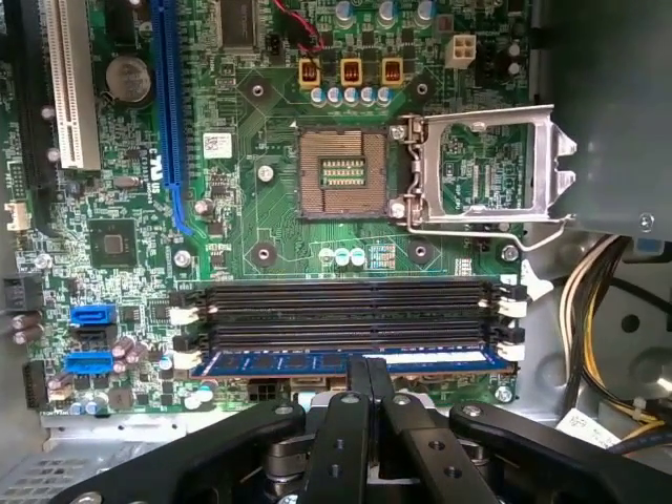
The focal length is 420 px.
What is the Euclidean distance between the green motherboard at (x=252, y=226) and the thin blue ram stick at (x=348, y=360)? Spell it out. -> Eight centimetres
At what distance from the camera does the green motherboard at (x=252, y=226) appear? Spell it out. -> Twenty centimetres
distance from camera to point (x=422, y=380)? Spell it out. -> Twenty centimetres
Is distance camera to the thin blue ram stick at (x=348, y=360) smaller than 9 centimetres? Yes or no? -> No
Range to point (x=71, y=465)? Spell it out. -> Twenty centimetres
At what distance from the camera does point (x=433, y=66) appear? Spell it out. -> Nineteen centimetres
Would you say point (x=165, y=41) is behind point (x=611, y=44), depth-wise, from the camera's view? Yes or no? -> Yes
